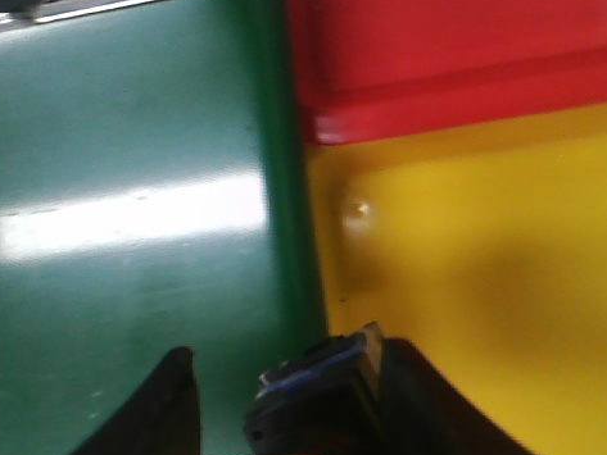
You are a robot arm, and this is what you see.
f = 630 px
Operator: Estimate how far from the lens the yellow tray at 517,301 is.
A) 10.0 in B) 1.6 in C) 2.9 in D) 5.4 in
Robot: A
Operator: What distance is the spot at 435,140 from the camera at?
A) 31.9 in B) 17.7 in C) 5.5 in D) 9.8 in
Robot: D
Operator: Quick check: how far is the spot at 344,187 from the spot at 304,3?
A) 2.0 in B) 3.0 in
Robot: B
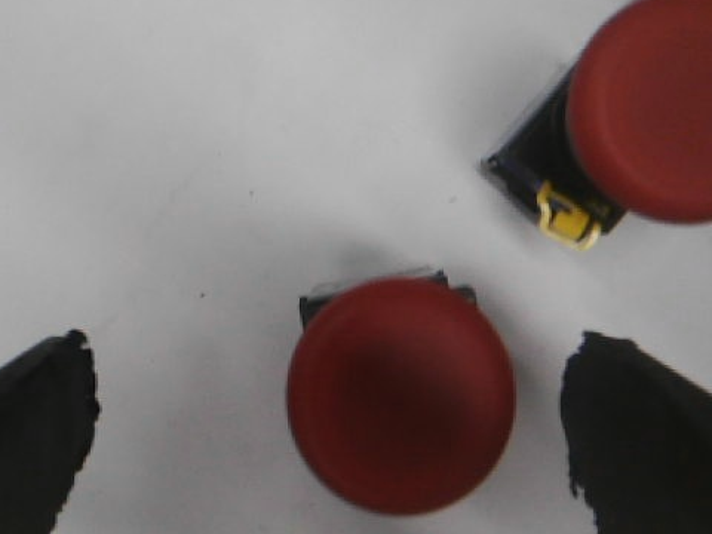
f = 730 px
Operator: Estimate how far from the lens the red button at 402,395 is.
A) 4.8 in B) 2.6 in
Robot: A
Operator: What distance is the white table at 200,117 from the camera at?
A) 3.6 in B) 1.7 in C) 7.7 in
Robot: C
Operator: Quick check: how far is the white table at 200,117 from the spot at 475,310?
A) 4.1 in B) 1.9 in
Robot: A
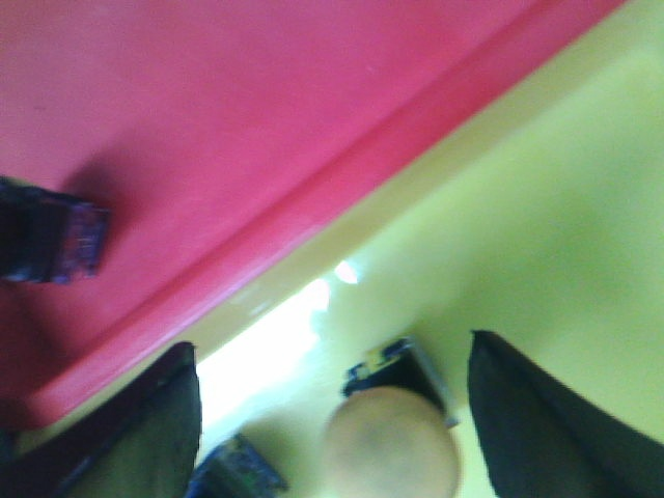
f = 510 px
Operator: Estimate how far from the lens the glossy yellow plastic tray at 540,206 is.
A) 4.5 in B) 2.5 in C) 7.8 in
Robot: C
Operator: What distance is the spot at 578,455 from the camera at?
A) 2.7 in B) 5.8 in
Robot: A
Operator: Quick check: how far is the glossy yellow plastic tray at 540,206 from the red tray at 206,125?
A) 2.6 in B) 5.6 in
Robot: B
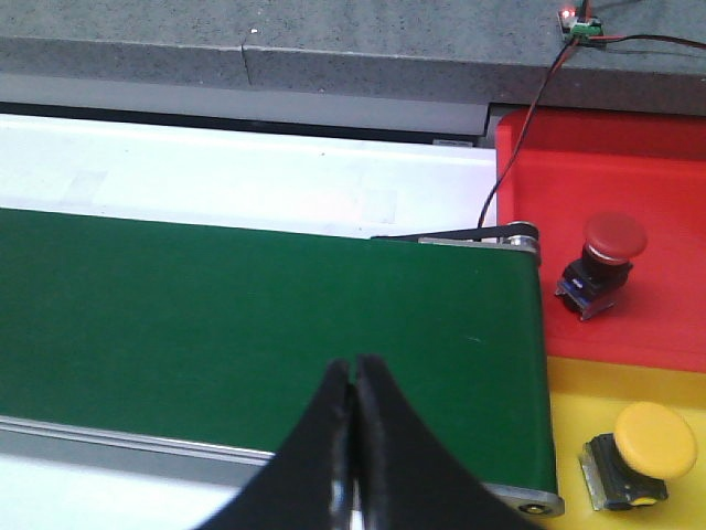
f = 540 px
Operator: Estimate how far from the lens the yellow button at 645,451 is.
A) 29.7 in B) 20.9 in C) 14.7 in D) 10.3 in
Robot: D
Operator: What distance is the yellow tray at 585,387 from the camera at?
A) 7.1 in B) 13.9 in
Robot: B
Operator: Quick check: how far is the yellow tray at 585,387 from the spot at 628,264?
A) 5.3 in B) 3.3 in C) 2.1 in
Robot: B
